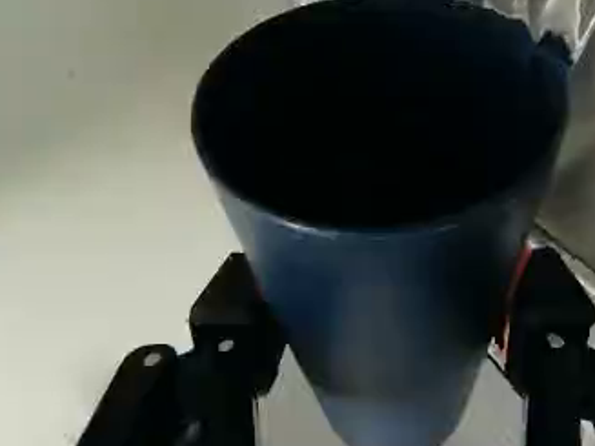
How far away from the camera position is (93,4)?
0.38m

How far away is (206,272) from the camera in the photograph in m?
0.59

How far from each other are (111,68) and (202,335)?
14.17 inches

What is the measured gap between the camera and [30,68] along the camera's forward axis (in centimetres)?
39.9

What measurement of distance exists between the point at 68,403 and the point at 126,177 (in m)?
0.31

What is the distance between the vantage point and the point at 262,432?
1.724ft

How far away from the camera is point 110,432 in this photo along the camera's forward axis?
0.392 ft

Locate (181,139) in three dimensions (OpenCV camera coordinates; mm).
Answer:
(-118, -88, 477)

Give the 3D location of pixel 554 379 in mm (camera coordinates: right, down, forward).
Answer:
(66, 41, 109)

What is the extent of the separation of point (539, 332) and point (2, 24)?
43.7 centimetres

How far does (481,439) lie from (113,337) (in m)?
0.43

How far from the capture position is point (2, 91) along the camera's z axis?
404mm

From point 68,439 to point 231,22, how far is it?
1.817 ft

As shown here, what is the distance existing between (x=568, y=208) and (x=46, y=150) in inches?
18.62

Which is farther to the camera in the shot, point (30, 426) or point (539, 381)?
point (30, 426)

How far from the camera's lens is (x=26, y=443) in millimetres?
628

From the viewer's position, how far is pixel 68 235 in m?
0.50

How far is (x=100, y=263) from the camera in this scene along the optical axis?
0.53 meters

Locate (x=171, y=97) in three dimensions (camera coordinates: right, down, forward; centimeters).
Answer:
(-12.1, -12.5, 44.9)
